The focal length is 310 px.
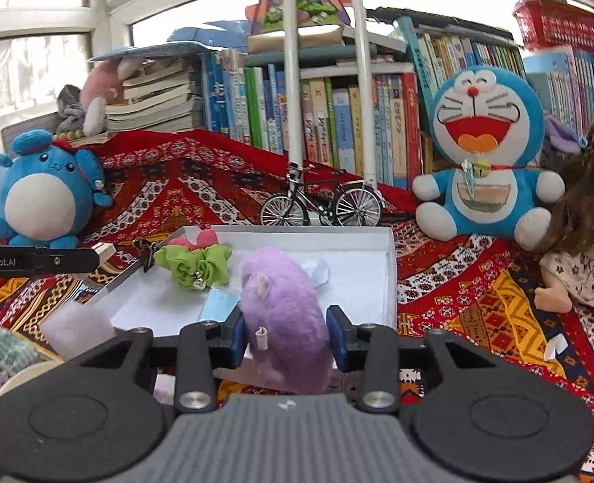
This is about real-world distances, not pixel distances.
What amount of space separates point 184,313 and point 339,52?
434 millimetres

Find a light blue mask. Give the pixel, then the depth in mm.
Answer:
(218,305), 287 mm

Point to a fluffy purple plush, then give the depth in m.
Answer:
[286,320], 0.116 m

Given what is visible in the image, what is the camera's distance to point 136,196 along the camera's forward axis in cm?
53.1

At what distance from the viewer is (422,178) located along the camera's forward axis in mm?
425

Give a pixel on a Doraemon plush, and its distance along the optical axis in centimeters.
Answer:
[485, 155], 33.3 centimeters

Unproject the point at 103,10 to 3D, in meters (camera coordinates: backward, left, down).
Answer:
(-0.574, 0.542, -0.648)

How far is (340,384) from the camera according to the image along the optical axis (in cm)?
17.4

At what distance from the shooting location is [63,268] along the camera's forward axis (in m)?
0.17

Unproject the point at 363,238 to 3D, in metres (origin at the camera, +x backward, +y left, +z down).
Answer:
(-0.385, -0.082, -0.004)

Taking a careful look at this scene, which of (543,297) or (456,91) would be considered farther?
(456,91)

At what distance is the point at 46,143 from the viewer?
0.42 meters

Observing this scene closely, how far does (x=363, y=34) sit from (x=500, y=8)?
40.9 centimetres

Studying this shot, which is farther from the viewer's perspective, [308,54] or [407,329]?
[308,54]

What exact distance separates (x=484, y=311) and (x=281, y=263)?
0.773 feet

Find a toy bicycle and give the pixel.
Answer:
(321, 204)

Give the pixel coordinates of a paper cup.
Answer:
[22,381]

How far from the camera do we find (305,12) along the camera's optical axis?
0.45 m

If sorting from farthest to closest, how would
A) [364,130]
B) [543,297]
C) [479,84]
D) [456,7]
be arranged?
1. [456,7]
2. [364,130]
3. [479,84]
4. [543,297]

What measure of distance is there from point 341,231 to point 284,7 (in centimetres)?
36.9

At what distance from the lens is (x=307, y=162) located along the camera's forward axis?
48.6cm

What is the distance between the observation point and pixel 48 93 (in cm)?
51.6

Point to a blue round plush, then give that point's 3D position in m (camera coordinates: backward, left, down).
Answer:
[45, 189], at (-0.417, 0.441, -0.089)
